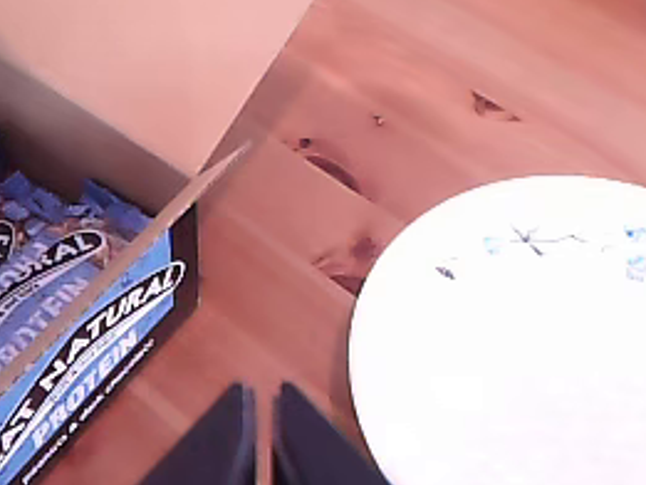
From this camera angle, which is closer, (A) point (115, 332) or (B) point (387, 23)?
(A) point (115, 332)

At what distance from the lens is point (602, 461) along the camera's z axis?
0.448 m

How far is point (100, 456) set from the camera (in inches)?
17.49

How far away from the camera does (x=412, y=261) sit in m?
0.476

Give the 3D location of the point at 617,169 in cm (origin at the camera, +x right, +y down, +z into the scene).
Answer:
(14.2, -3.6, 55.2)

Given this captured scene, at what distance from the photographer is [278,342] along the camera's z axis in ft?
1.579

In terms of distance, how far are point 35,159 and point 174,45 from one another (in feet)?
0.332

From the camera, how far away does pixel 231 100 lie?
41.9cm

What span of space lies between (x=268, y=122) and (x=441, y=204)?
4.58 inches

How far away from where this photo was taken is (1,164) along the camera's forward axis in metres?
0.501

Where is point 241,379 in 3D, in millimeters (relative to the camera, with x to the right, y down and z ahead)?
(-34, 57, 469)

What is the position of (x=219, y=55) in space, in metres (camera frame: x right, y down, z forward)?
(-0.040, -0.072, 0.424)

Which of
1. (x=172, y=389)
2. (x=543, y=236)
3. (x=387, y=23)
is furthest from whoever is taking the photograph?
(x=387, y=23)

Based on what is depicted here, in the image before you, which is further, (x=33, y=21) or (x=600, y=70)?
(x=600, y=70)

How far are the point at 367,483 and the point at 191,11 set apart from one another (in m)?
0.349

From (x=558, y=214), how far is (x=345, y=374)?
11.8 cm

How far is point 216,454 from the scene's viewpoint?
0.110 metres

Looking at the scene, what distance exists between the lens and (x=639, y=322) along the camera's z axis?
0.486 metres

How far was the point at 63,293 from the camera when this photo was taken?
0.411 meters

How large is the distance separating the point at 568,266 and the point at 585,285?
0.011 m

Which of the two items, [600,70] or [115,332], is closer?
[115,332]

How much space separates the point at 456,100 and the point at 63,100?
22.1cm

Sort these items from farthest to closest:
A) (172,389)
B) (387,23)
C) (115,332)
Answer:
(387,23)
(172,389)
(115,332)
